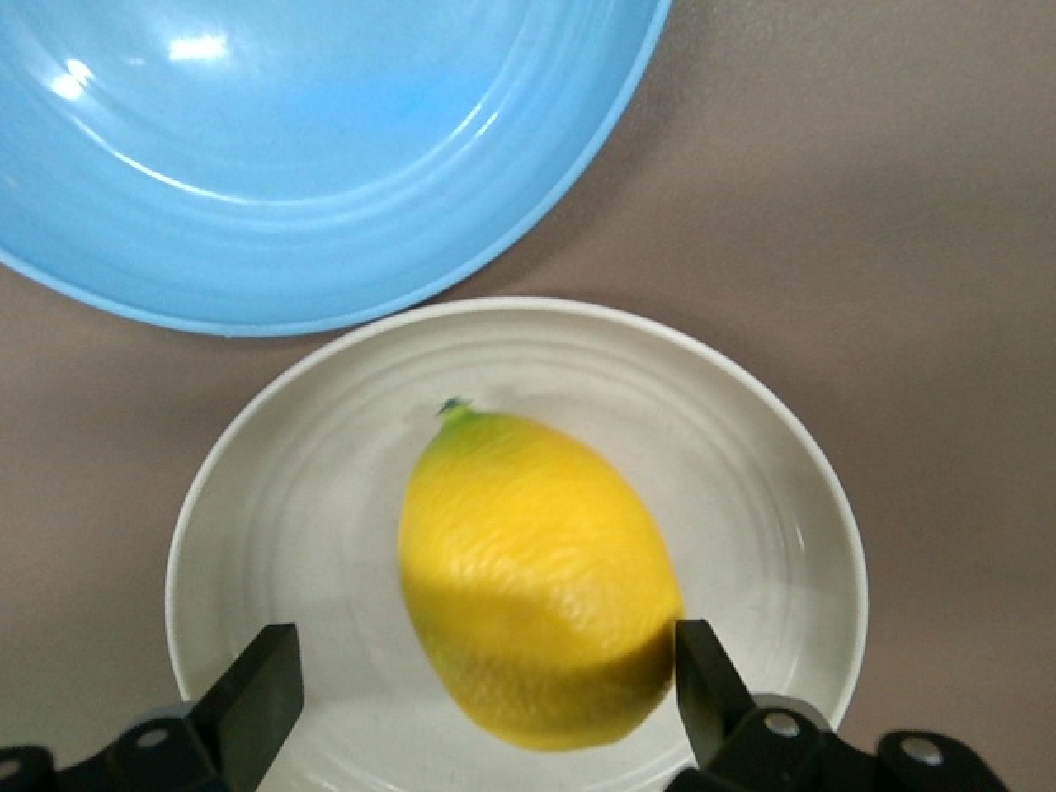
Does the small oval bright yellow lemon at [537, 576] stretch wider than 5.6 centimeters? (Y/N)
Answer:
Y
What distance is the round blue plate at [314, 149] from the camera at?
Answer:
The distance between the lens and the round blue plate at [314, 149] is 15.8 centimeters.
what depth is the small oval bright yellow lemon at [537, 576] at
Answer:
Measured from the camera, the small oval bright yellow lemon at [537, 576] is 13.9 centimeters away.
